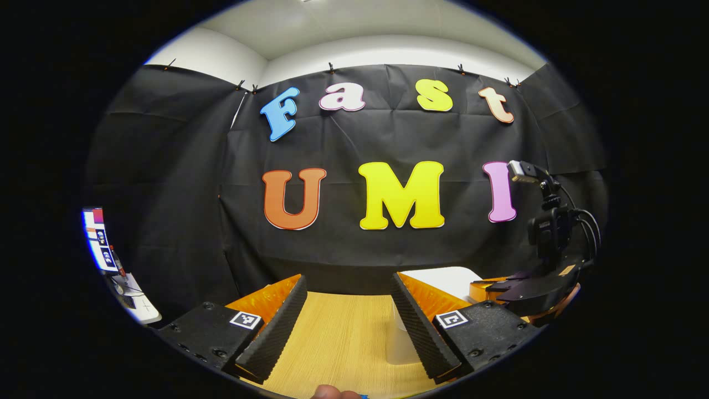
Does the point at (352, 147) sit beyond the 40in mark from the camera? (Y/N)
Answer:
N
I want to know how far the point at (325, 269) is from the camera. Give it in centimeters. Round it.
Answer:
I'd say 70cm.
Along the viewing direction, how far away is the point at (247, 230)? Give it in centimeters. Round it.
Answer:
Somewhere near 72cm.
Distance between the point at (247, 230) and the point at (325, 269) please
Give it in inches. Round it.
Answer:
Around 16in, point to point.
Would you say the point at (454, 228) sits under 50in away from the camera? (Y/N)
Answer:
Y
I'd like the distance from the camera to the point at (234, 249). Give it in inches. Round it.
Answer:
Estimated at 28in.
